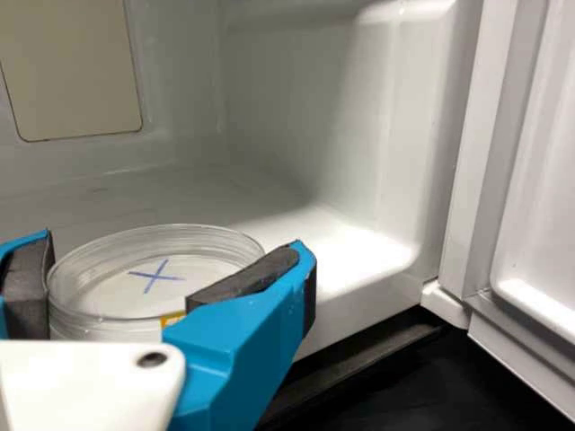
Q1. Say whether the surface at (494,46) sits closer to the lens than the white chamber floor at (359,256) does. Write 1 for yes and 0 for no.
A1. 1

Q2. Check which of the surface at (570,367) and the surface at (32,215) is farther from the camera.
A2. surface at (32,215)

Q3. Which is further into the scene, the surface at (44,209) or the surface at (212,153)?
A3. surface at (212,153)

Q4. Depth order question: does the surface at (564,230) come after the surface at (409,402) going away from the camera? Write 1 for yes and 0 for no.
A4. 0

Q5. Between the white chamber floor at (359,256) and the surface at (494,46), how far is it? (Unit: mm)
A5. 123

